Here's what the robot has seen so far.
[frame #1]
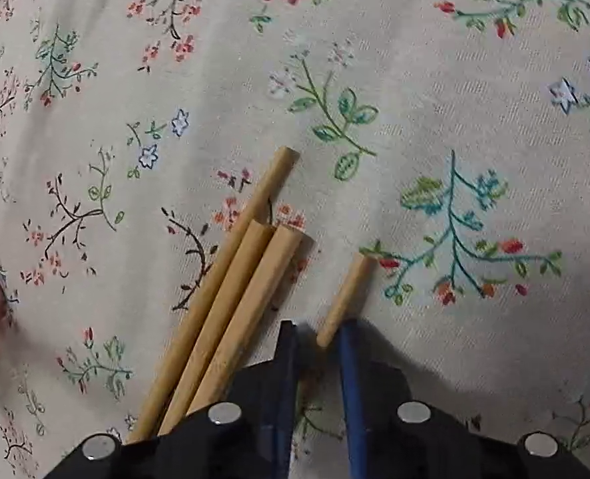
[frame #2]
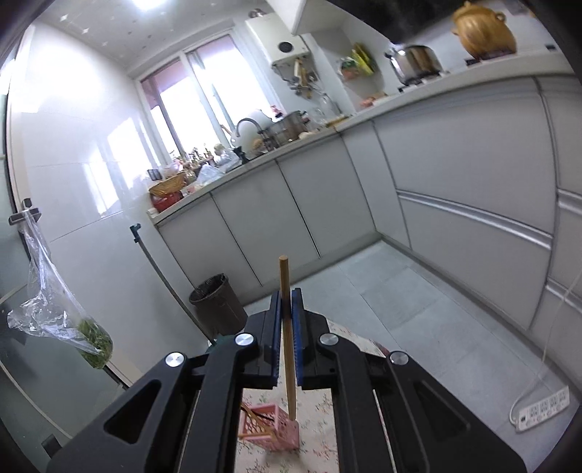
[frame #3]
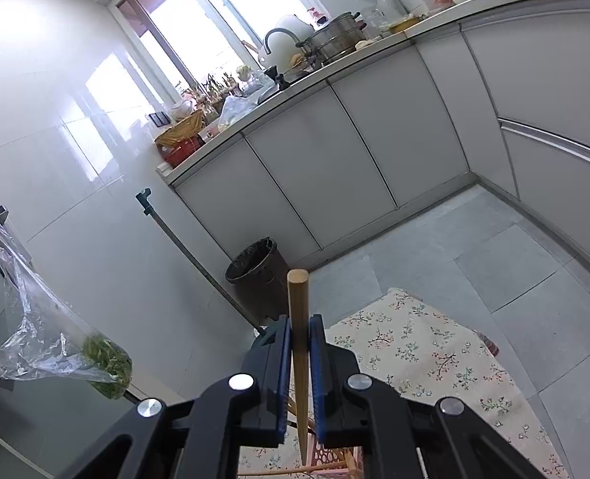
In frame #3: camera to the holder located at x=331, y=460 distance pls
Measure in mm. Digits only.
352
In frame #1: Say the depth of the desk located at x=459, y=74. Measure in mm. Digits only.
109
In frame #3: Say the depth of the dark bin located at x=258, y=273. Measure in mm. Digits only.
1150
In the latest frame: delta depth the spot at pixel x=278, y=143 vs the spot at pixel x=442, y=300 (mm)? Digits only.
295
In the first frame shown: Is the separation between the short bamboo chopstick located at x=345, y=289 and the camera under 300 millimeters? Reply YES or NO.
YES.
